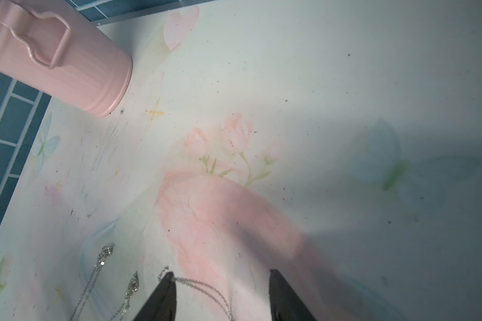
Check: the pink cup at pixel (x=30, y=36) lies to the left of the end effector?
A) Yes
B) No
A)
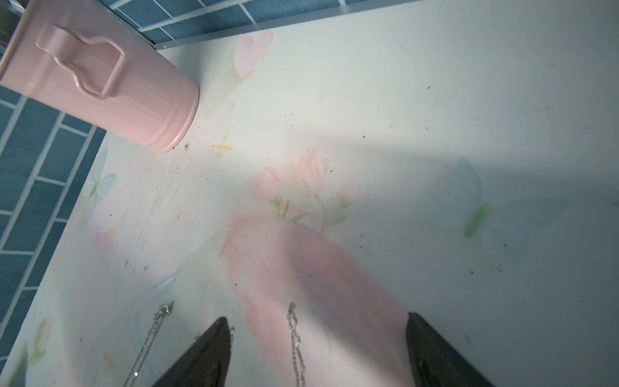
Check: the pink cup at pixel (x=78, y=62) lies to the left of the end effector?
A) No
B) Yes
B)
